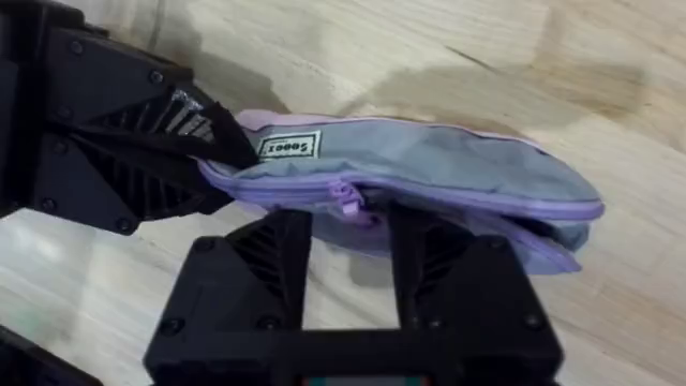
How much distance separates the camera from the bag @ (429, 172)? Reply in plain English.
Answer: 0.200m, roughly.
Give me the range from the camera to the surface at (150, 190). Reply in plain English.
Answer: I'd estimate 0.201m.
is the surface at (525, 231) closer than 0.33m to the camera
Reply YES or NO.
Answer: YES
Find the distance between the surface at (542, 239) and the camera. Reply in plain English.
Answer: Around 0.202m.
Find the depth of the surface at (36, 361). Reply in plain English.
Answer: Roughly 0.352m from the viewpoint.
